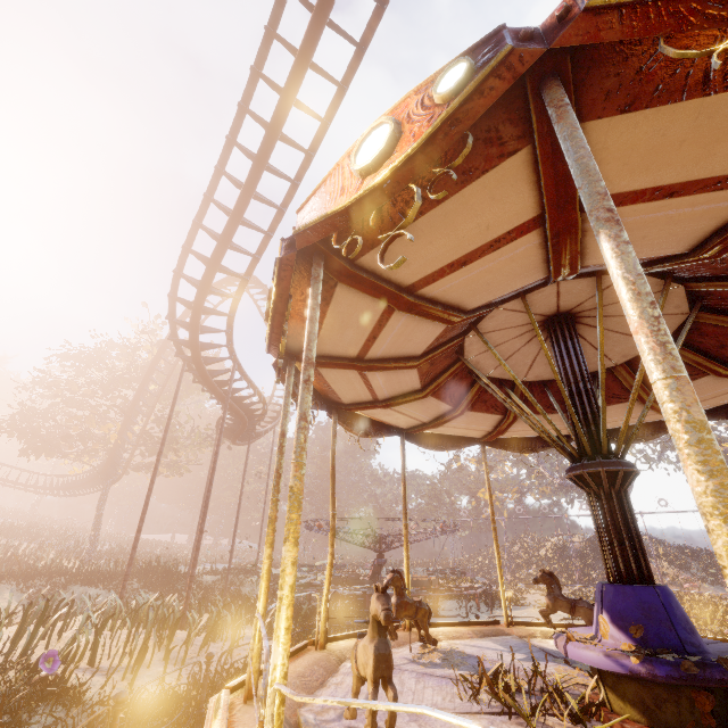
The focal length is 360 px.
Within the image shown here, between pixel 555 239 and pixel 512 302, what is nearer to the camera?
pixel 555 239

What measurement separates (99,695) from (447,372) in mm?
8335

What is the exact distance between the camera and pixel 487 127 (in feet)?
7.31

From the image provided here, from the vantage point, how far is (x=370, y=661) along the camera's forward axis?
253 cm

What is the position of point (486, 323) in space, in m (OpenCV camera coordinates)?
(1.60, -0.53, 4.76)

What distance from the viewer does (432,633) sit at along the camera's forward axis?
6.02 meters

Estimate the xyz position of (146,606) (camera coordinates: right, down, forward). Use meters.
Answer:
(-5.79, 6.45, 9.67)

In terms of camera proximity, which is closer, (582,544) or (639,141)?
(639,141)

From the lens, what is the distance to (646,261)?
3.41m

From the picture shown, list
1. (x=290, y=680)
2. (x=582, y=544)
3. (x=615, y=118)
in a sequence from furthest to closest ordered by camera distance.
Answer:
(x=582, y=544) → (x=290, y=680) → (x=615, y=118)

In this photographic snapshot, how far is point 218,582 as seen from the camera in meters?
25.1

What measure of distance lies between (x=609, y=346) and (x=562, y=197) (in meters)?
3.81

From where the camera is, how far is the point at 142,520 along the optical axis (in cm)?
1256

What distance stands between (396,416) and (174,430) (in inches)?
1164

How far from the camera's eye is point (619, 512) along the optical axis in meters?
3.83

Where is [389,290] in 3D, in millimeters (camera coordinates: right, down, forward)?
(237, -680, 3373)

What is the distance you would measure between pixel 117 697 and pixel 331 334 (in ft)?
16.2

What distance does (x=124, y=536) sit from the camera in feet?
165

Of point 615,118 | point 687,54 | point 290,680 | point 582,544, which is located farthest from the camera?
point 582,544

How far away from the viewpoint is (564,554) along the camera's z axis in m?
39.4

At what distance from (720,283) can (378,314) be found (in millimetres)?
3488

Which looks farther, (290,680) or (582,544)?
(582,544)

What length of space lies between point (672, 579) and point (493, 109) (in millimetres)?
45318
